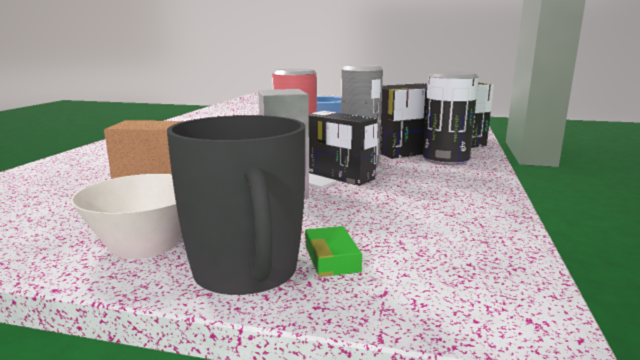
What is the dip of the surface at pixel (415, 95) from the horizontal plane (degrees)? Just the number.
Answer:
89
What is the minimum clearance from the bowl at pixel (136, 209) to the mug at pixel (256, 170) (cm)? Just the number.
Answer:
0.6
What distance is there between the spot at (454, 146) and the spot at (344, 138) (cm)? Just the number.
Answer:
17.2
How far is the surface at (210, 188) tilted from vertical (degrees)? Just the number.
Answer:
1
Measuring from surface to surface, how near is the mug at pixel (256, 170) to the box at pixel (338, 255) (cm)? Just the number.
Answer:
1.0
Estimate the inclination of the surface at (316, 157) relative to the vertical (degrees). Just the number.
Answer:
0
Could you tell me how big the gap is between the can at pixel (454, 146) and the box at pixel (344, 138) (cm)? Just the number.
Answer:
11.4
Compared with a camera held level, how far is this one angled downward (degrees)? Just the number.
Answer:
18
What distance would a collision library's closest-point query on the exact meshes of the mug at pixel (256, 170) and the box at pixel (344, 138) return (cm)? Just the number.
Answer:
17.8
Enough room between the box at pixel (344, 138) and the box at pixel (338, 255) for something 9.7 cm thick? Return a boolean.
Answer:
True
